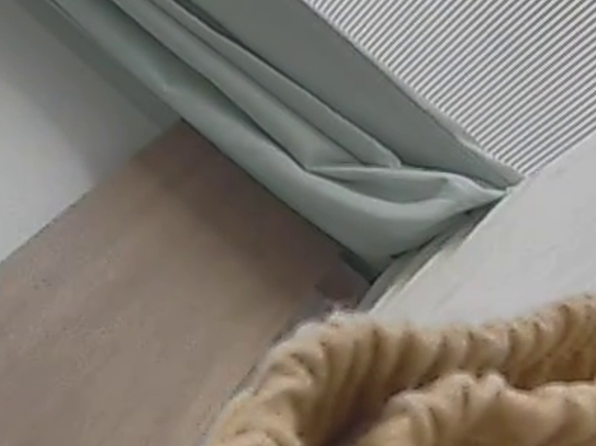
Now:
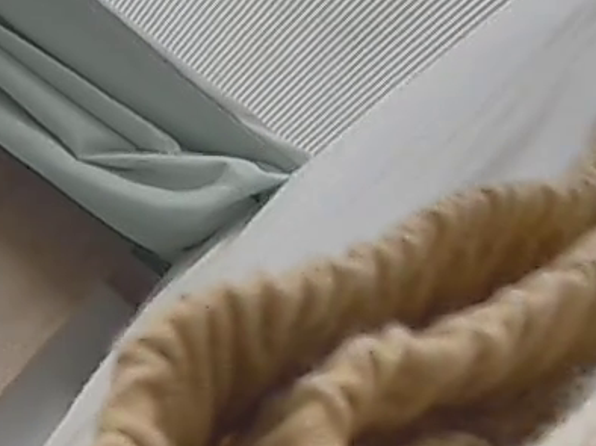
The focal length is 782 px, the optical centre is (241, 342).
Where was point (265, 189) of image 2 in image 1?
[480, 206]
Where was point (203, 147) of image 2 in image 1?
[424, 163]
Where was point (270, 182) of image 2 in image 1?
[485, 199]
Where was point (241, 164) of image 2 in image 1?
[460, 180]
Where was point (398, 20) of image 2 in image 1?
out of view
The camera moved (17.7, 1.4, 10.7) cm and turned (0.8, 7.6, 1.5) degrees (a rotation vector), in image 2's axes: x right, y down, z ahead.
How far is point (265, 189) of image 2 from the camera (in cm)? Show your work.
Match in image 1: (480, 206)
Lens distortion: too large to triangulate
Estimated depth ~ 113.5 cm
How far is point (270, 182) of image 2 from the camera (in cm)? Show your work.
Match in image 1: (485, 199)
Lens distortion: too large to triangulate
Estimated depth ~ 113.3 cm
